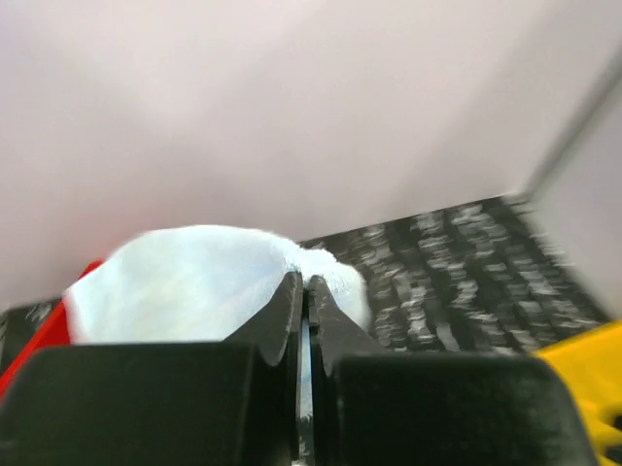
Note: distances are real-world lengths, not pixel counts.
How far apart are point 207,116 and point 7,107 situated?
221 mm

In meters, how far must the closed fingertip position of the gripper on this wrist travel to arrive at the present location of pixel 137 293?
0.105

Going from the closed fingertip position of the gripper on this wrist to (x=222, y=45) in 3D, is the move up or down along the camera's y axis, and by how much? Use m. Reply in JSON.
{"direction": "up", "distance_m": 0.245}

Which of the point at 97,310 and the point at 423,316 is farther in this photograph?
the point at 423,316

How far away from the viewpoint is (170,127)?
50.6 centimetres

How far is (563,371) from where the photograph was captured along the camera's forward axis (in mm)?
657

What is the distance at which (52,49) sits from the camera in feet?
1.289

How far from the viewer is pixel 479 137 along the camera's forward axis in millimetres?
737

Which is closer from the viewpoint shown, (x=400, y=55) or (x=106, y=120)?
(x=106, y=120)

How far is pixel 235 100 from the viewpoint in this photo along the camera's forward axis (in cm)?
50.6

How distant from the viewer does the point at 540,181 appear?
0.915 metres

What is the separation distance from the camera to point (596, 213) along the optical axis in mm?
811

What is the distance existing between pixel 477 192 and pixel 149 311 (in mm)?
858

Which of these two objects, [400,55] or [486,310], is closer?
[400,55]

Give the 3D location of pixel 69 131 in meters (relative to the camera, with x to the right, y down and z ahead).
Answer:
(-0.302, -0.131, 0.466)

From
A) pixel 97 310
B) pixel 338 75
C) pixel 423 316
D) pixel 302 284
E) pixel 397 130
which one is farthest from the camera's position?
pixel 423 316

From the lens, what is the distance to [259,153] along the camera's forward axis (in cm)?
59.3

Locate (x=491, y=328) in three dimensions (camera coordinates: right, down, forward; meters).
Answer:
(0.339, 0.175, 0.713)

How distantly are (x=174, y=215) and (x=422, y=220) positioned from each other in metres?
0.537

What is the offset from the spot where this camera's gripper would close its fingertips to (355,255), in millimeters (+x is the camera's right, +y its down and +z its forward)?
(92, 21, 647)

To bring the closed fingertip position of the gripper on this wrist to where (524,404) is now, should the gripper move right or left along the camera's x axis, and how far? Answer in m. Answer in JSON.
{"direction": "right", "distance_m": 0.020}

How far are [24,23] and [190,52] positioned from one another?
6.14 inches

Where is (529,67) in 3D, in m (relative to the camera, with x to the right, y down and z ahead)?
(0.366, -0.286, 0.633)

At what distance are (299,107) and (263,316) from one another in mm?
495

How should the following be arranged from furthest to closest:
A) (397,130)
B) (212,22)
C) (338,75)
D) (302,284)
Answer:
(397,130) → (338,75) → (212,22) → (302,284)

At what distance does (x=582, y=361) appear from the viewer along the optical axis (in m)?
0.660

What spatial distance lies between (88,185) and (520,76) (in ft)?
2.335
